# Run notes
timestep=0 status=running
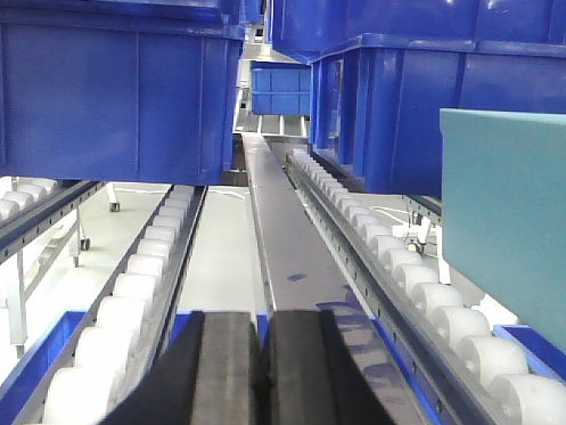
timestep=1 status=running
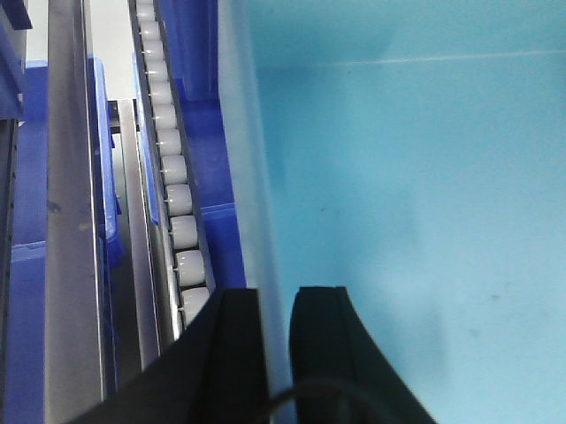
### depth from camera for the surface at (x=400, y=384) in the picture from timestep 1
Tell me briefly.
75 mm, roughly.

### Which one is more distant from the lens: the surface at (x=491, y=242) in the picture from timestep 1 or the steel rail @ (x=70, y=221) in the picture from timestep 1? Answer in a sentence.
That's the steel rail @ (x=70, y=221) in the picture from timestep 1.

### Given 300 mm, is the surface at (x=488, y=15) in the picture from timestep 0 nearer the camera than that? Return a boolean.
False

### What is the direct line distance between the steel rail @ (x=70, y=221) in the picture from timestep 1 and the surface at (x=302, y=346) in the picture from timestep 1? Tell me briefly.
Somewhere around 316 mm.

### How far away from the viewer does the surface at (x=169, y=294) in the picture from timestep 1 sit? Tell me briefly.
Somewhere near 393 mm.

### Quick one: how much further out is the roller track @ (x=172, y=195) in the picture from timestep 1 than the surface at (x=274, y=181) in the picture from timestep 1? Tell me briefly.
Close to 185 mm.

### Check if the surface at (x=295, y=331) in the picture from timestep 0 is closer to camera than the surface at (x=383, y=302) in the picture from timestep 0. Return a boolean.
True

